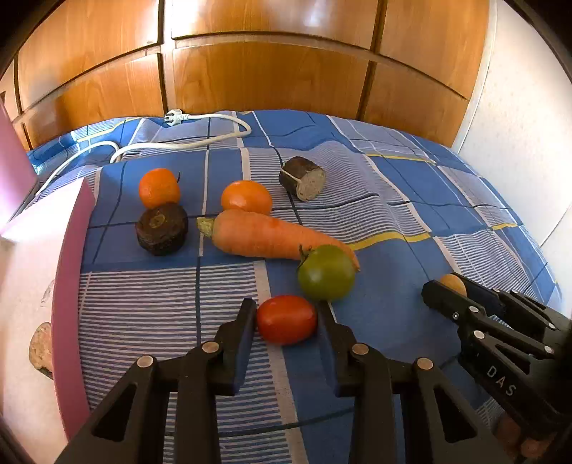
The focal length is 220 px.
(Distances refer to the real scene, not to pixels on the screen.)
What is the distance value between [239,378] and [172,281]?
83 millimetres

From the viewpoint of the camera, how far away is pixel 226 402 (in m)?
0.09

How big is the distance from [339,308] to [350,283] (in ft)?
0.06

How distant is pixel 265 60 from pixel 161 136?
21.7 cm

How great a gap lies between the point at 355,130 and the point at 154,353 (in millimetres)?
402

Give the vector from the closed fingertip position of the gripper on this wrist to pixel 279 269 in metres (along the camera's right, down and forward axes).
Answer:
(-0.003, -0.021, 0.012)

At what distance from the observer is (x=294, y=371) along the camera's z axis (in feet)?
0.33

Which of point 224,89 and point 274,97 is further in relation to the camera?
point 274,97

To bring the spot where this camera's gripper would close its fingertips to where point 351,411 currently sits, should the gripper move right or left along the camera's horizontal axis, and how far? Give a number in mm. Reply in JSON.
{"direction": "right", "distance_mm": 35}

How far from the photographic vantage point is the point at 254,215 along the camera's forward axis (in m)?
0.14

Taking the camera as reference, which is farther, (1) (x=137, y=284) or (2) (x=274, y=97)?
(2) (x=274, y=97)

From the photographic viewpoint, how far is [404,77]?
0.32 m

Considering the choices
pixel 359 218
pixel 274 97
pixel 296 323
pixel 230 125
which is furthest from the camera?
pixel 274 97

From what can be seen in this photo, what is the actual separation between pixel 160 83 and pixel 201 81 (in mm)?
75

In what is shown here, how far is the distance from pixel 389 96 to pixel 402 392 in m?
0.52

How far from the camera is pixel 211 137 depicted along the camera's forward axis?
0.25 m

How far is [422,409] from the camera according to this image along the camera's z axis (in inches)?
1.75

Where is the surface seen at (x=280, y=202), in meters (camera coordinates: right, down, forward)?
(-0.003, -0.040, 0.188)

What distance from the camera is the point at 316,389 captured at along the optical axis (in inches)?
3.68

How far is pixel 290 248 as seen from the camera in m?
0.13

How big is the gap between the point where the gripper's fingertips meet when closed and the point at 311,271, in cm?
3.1

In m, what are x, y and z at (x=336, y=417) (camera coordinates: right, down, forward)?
(0.026, 0.084, 0.083)

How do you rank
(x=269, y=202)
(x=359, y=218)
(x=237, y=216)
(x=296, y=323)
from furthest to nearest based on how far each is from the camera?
1. (x=359, y=218)
2. (x=269, y=202)
3. (x=237, y=216)
4. (x=296, y=323)

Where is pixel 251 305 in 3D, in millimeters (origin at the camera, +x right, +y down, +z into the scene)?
(-17, 29, 111)

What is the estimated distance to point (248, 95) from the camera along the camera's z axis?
0.32 m

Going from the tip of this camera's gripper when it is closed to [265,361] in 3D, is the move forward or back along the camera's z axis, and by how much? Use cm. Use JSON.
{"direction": "back", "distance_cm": 2.8}

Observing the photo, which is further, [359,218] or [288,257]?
[359,218]
